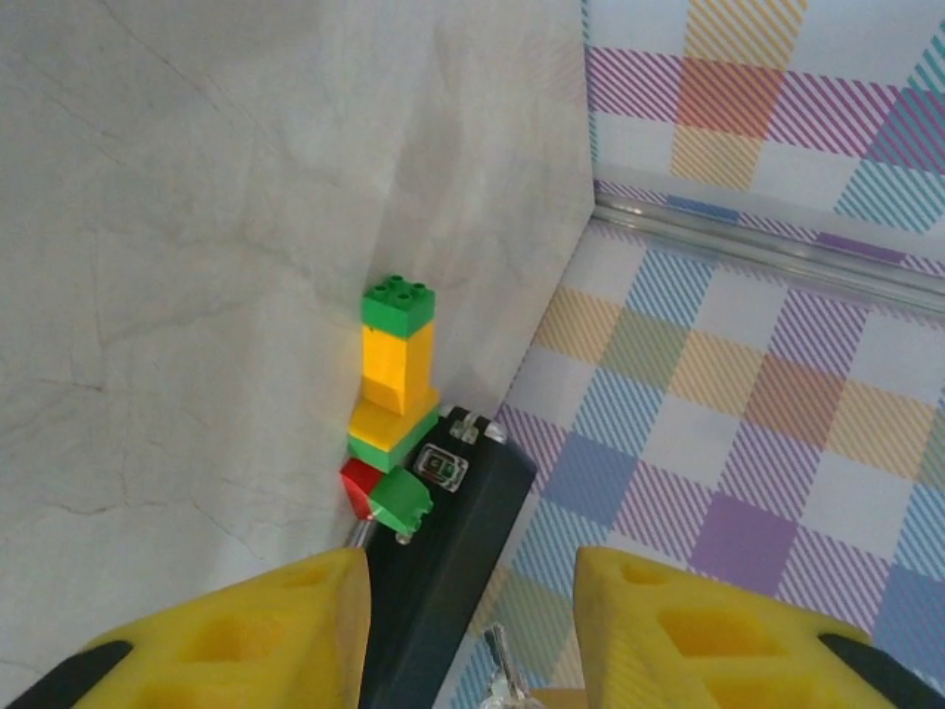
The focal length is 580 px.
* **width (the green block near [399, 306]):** 4cm
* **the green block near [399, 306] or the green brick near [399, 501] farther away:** the green brick
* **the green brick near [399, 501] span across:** 4cm
